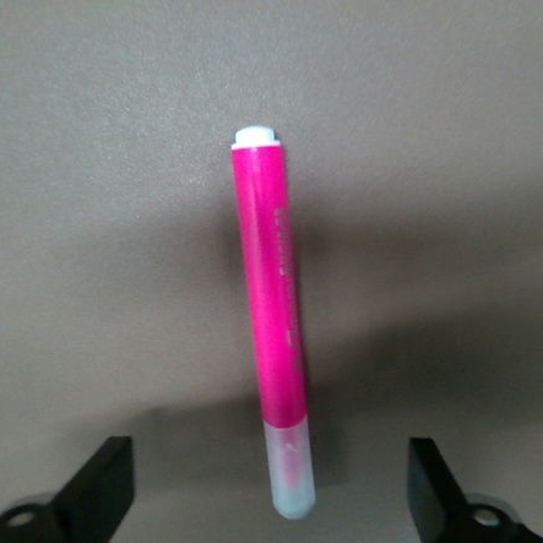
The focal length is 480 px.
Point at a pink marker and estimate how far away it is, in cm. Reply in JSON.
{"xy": [258, 157], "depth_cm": 13.8}
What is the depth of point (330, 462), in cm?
17.5
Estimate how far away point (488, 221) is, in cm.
15.6
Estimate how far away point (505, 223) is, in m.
0.156
